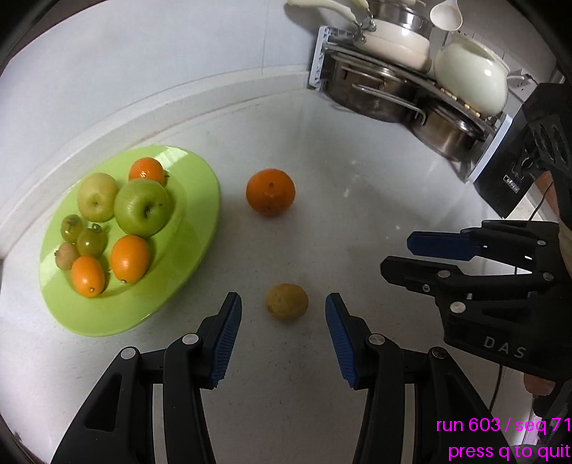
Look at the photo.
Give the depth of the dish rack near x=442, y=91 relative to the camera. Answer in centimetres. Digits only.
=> 23.2
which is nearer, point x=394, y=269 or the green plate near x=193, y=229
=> point x=394, y=269
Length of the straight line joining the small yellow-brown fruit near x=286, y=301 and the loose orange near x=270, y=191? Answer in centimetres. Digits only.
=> 8.9
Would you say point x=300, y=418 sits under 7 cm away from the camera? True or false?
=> false
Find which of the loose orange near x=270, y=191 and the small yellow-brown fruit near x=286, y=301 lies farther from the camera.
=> loose orange
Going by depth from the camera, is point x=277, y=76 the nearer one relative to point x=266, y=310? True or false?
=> false
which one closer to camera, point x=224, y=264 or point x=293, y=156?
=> point x=224, y=264
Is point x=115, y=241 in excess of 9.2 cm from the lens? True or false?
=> true
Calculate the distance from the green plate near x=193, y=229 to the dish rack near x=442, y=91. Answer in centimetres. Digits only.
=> 43.0
